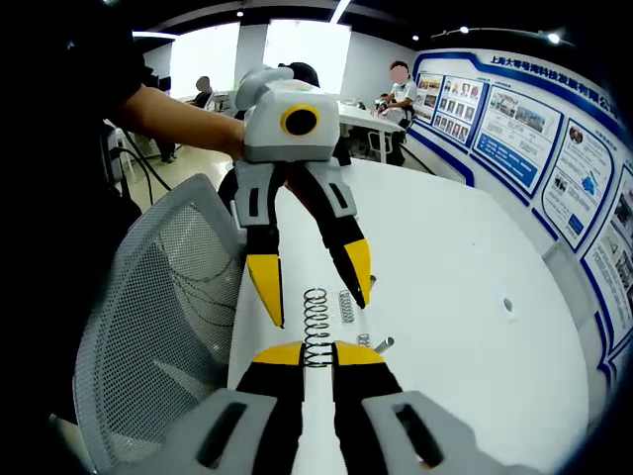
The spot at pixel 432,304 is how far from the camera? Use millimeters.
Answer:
The spot at pixel 432,304 sits about 334 mm away.
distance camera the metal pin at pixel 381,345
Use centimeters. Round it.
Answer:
The camera is 23 cm from the metal pin at pixel 381,345.
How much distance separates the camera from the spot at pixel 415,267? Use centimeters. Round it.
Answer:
About 40 cm.
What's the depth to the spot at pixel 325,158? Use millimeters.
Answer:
The spot at pixel 325,158 sits about 173 mm away.
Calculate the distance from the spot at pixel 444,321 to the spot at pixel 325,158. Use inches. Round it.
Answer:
About 13 in apart.
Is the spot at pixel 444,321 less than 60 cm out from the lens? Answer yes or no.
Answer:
Yes.
